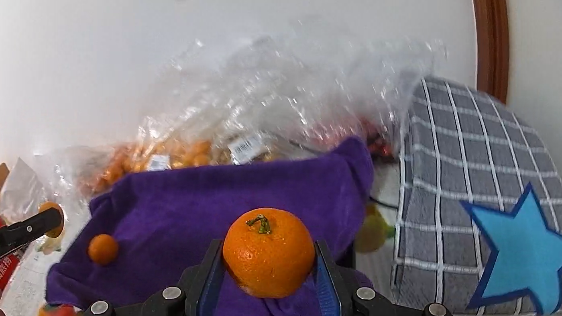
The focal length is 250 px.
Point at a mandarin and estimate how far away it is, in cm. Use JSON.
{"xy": [269, 259], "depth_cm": 9.9}
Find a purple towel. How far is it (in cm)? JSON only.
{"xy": [184, 199], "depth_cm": 32.5}
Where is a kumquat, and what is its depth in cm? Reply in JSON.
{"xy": [103, 249], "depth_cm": 24.1}
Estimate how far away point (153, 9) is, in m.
0.331
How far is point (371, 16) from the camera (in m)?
0.325
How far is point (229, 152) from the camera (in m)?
0.341
